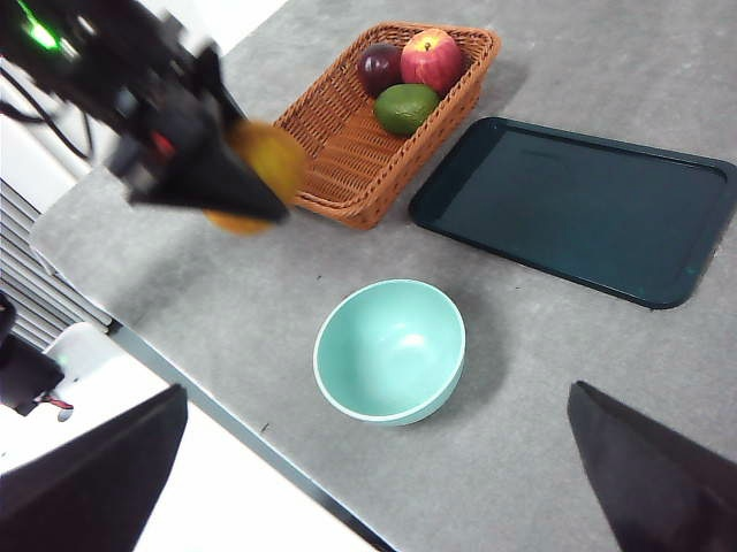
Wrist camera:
Camera-wise, the dark flat tray seen at x=576, y=207 or the spot at x=108, y=20, which is closer? Reply in plain English.
The spot at x=108, y=20 is closer.
I'd like the distance from the camera to the spot at x=356, y=286. Reply in plain English.
20in from the camera.
How much larger is the depth of the spot at x=67, y=414 than that of the spot at x=668, y=301? Reply in plain English.
The spot at x=67, y=414 is 5in farther back.
Straight-line distance, the dark flat tray seen at x=576, y=207 to the spot at x=356, y=286? Reply in plain English.
They're about 9in apart.
For the log: distance between the spot at x=108, y=20 and the spot at x=451, y=158? Reply in plain English.
My estimate is 14in.
